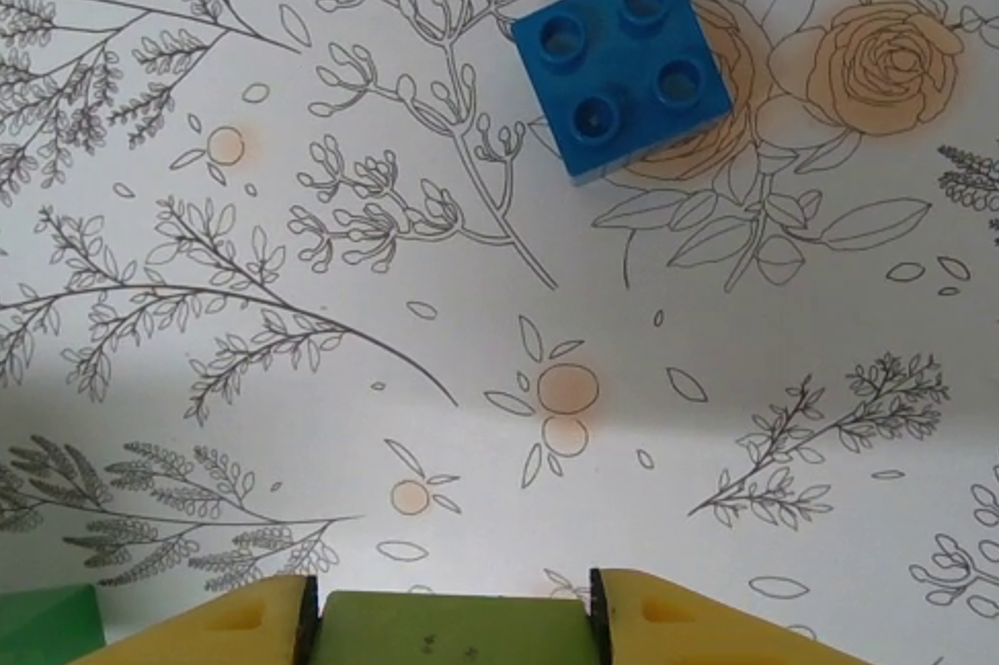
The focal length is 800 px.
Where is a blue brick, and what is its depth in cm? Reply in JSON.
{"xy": [628, 64], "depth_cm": 14.7}
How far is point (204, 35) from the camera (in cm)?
18.3
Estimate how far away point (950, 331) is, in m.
0.15
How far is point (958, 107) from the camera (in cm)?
15.3
